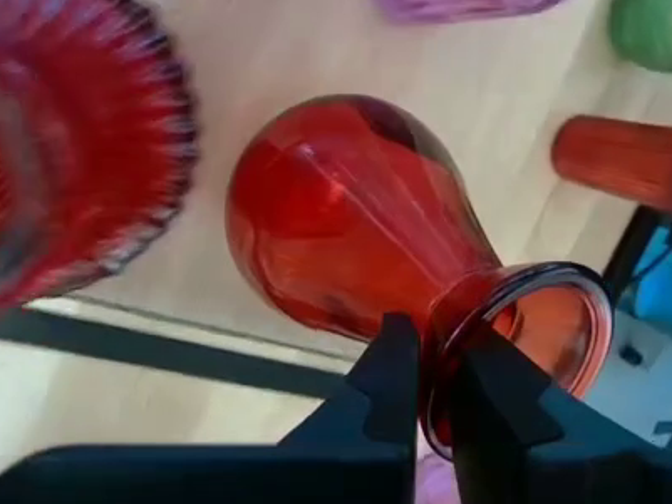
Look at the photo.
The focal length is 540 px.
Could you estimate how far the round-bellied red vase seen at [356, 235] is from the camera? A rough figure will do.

13 cm

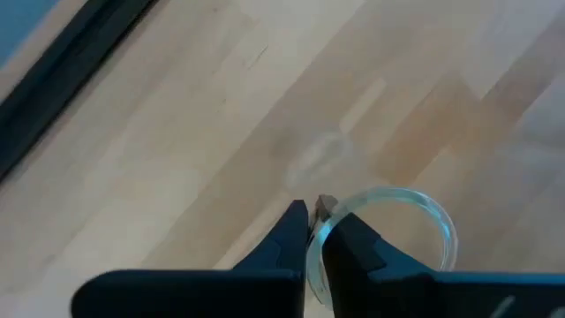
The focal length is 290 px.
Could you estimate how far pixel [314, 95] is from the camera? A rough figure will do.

22 cm

